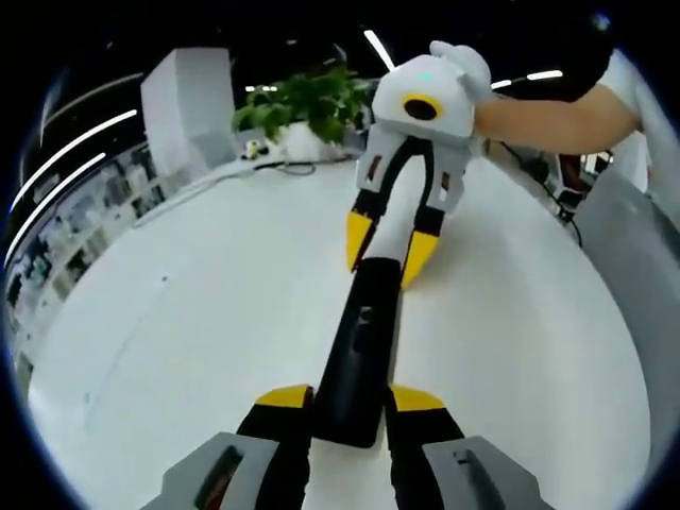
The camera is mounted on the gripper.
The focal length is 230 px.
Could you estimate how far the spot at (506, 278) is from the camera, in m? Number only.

0.190

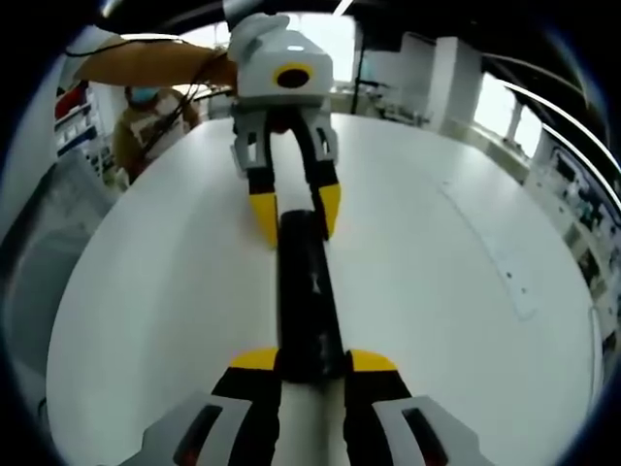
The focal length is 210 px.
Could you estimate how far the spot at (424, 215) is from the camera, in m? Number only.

0.234

